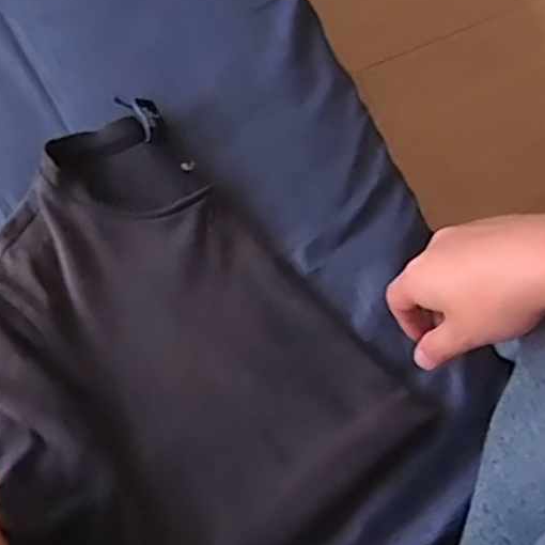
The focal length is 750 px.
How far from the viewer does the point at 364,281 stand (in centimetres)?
59.1

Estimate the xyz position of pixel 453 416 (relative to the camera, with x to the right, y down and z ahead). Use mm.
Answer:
(131, 104, 547)

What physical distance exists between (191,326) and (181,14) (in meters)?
0.287

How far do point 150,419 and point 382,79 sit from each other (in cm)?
96.7

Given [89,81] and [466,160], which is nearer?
[89,81]

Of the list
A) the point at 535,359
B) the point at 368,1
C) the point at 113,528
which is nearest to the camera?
the point at 535,359

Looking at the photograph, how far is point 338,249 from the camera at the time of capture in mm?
601

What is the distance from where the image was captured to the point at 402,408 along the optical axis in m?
0.542

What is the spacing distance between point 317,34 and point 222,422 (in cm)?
35.7

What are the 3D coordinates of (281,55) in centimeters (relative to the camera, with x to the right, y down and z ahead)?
(0.8, -18.9, 65.4)

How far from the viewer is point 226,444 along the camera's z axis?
1.774 ft

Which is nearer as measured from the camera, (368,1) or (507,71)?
(507,71)

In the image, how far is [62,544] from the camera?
1.716ft

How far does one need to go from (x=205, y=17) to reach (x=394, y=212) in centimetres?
24.4

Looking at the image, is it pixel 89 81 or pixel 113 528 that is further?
pixel 89 81

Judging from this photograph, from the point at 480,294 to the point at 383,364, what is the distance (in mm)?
189

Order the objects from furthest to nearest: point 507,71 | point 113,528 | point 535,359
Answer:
point 507,71, point 113,528, point 535,359

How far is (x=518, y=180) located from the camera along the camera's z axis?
49.65 inches

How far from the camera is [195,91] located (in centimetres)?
63.3

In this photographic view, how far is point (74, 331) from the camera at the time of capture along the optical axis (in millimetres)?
563

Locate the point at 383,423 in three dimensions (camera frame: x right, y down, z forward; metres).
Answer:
(0.079, 0.108, 0.539)

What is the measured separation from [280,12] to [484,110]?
0.659 metres

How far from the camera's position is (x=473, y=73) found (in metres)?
1.222
